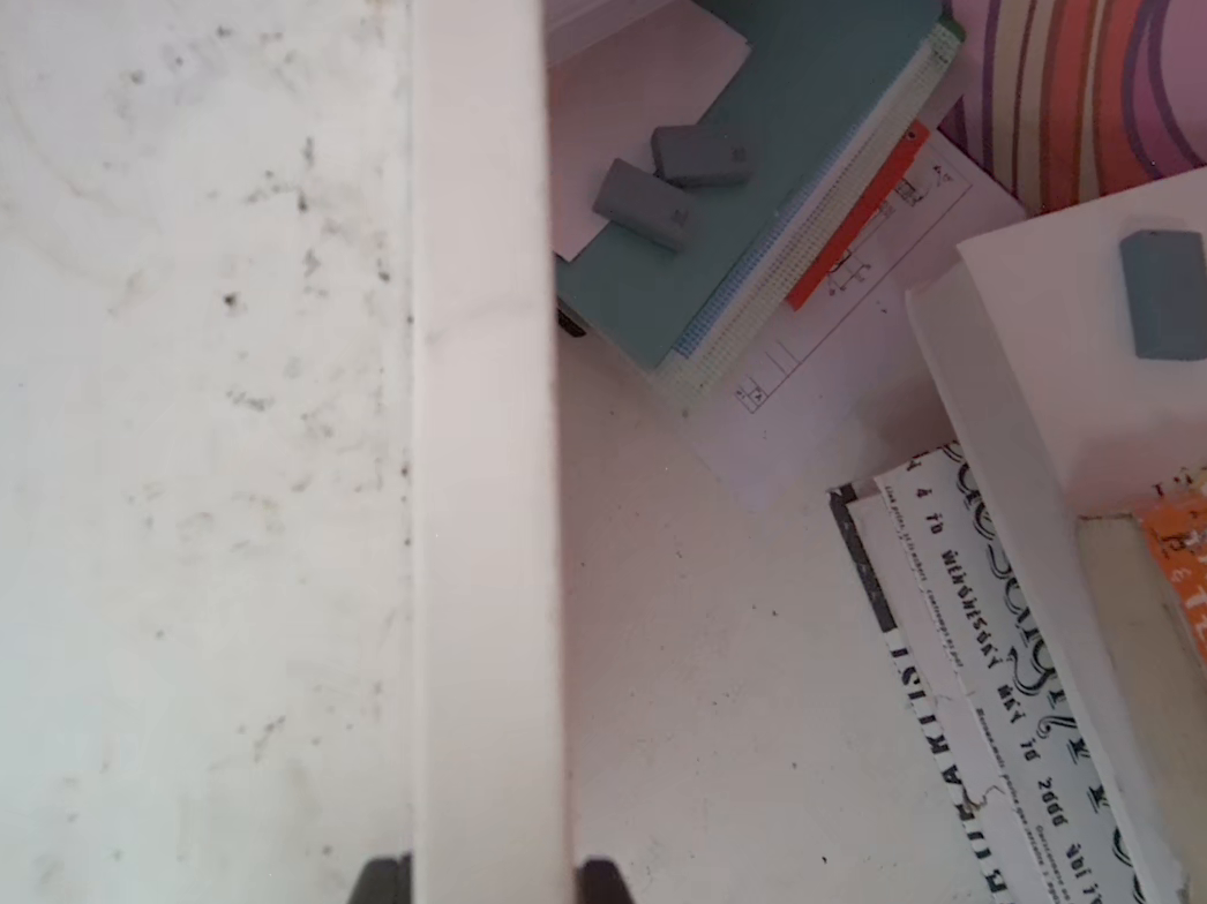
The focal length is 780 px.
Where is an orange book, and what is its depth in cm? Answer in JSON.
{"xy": [886, 180], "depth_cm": 37.6}
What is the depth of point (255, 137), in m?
0.117
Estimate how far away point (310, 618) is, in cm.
10.7
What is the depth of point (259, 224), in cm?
11.5
